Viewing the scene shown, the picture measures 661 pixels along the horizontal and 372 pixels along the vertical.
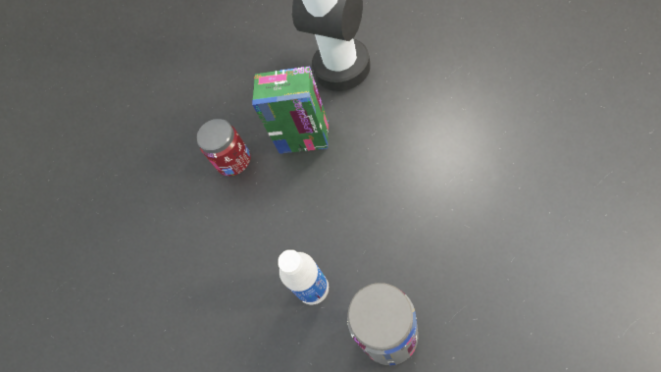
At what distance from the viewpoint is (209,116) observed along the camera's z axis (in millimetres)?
940

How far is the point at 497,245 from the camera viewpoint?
28.05 inches

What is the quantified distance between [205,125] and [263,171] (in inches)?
5.23

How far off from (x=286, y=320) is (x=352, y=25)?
1.649 feet

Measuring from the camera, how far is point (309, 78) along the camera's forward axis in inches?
28.87

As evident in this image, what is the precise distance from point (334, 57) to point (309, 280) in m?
0.426

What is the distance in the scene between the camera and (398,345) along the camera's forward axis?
0.554 m

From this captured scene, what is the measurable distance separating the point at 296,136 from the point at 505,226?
1.236 feet

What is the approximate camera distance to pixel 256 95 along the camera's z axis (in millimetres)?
737

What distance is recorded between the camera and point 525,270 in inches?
27.12

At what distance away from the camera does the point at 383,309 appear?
1.838 feet

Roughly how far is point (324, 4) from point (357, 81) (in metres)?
0.191

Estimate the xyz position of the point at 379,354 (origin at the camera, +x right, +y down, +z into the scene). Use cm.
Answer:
(5.8, 20.4, 56.2)

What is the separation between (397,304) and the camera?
0.560 m

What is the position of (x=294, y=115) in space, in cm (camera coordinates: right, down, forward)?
(-5.9, -11.6, 75.7)

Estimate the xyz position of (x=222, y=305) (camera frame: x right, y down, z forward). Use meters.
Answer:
(-0.176, 0.194, 0.753)

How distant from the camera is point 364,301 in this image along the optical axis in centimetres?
56.9

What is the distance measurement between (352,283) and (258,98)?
328mm
